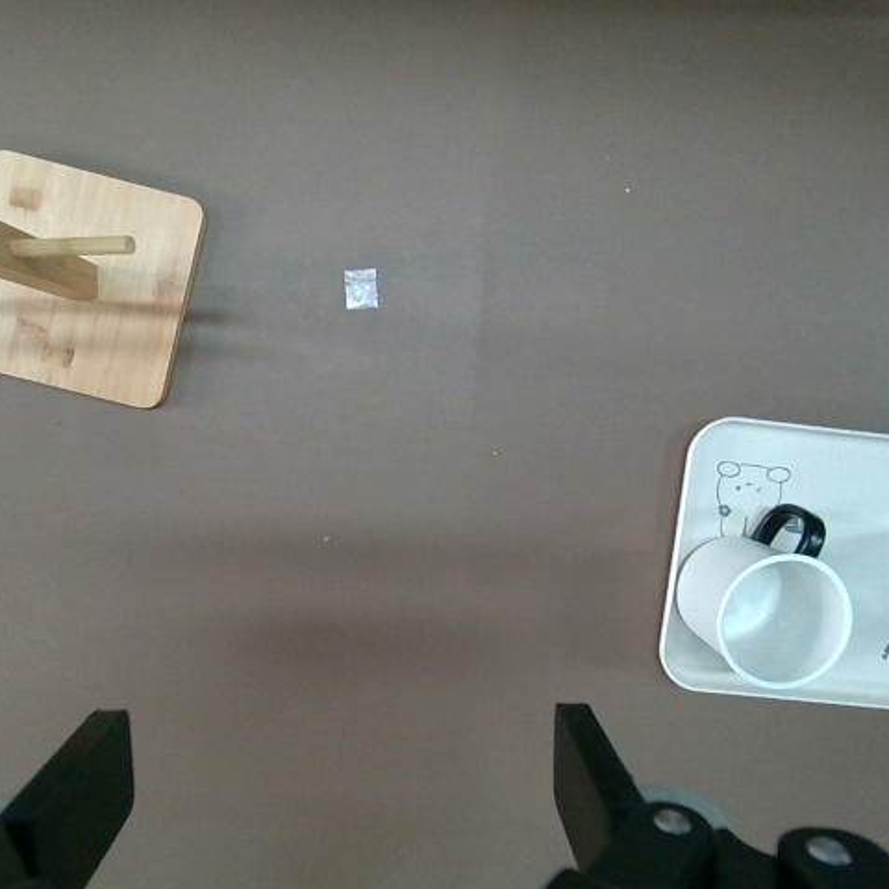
Please estimate how far the small pale scrap lies ahead of the gripper tips along its pointing axis. Give it in centimetres.

39.8 cm.

wrist cam: the small pale scrap above or below the jaws' center line, how far
Give it in centimetres.

That's 16.0 cm up, gripper frame.

